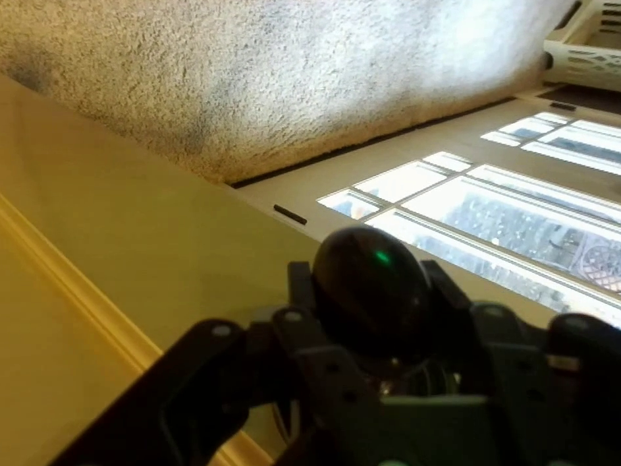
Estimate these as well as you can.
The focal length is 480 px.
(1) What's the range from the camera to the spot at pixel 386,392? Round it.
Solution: I'd estimate 15 cm.
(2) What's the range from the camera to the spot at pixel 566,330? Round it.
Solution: I'd estimate 12 cm.
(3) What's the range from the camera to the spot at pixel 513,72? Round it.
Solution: I'd estimate 216 cm.
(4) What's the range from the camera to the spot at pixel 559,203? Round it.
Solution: I'd estimate 134 cm.
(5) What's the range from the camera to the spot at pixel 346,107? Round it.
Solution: I'd estimate 152 cm.
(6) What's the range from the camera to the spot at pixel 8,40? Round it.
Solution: I'd estimate 81 cm.
